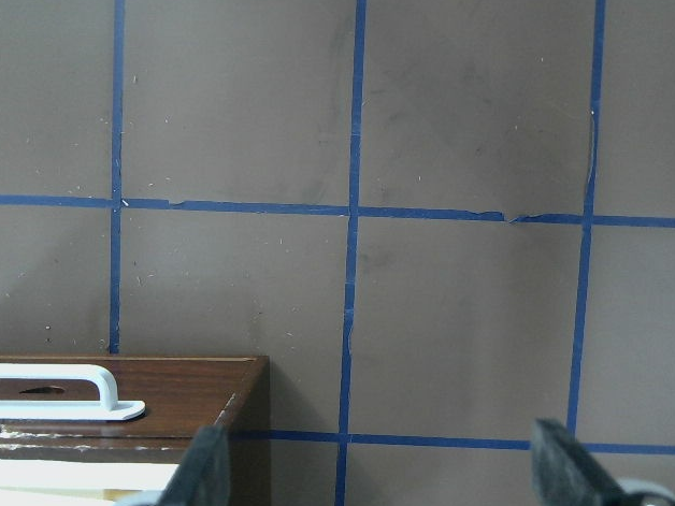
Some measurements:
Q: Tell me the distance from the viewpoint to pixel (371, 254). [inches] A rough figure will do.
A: 20in
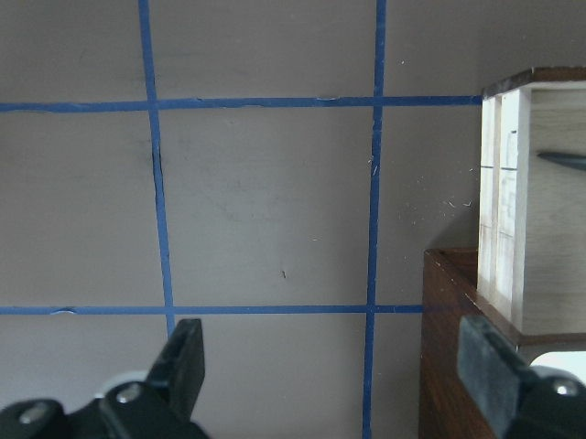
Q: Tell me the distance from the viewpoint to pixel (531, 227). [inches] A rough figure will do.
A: 14in
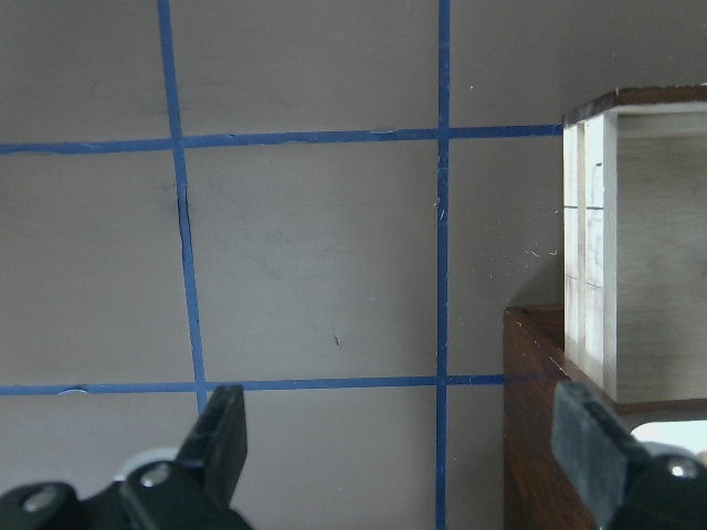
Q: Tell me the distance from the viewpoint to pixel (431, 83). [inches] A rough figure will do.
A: 18in
